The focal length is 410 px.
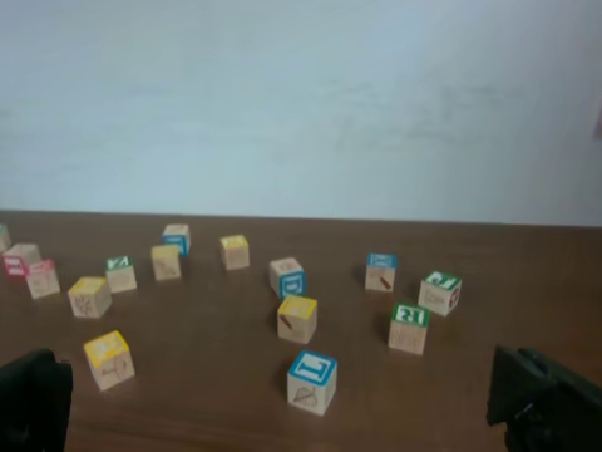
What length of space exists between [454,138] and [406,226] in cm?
14.3

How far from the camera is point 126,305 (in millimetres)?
438

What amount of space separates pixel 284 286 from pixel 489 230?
0.351m

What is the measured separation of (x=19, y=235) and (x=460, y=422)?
2.100 ft

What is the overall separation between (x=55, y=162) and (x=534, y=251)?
739mm

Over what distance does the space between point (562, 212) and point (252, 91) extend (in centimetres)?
49.4

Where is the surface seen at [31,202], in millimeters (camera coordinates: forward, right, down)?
(678, -481, -42)

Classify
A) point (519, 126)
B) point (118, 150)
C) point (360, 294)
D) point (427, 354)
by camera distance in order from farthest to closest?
point (118, 150), point (519, 126), point (360, 294), point (427, 354)

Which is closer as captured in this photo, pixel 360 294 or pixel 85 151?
pixel 360 294

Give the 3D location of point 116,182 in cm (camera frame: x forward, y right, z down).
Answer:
(65.6, -31.2, -7.3)

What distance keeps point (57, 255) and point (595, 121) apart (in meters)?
0.759

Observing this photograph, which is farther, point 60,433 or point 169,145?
point 169,145

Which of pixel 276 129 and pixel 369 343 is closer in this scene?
pixel 369 343

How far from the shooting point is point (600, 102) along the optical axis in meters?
0.575

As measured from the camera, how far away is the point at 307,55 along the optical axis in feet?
1.843

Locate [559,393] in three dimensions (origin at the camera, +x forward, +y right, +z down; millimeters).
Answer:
(75, 44, 29)

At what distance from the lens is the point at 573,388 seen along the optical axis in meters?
0.075

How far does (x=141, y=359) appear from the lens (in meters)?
0.360

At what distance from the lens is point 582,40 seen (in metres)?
0.544

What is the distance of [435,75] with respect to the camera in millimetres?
568

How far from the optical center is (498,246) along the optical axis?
0.583 metres

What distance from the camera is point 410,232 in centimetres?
62.1

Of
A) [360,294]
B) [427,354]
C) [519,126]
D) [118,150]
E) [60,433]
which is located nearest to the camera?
[60,433]
